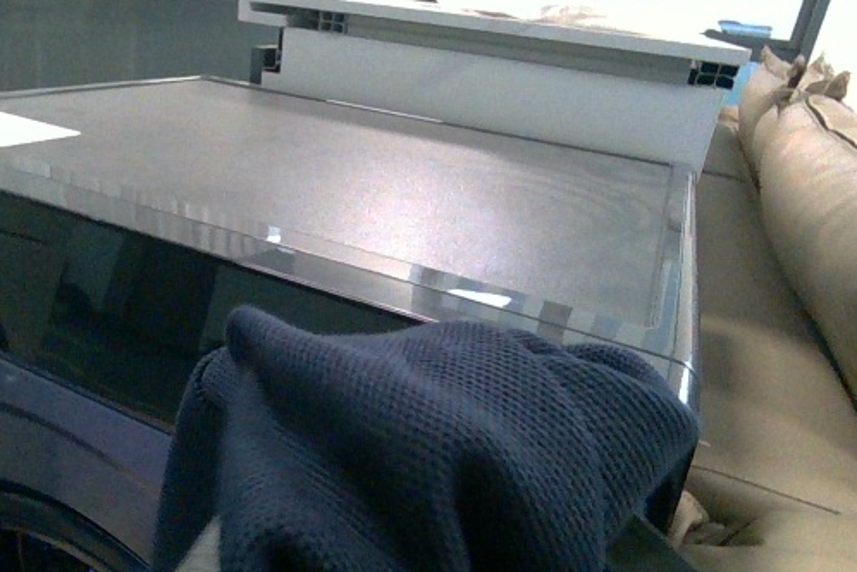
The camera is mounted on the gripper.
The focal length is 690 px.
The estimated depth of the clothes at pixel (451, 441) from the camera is 62 millimetres.
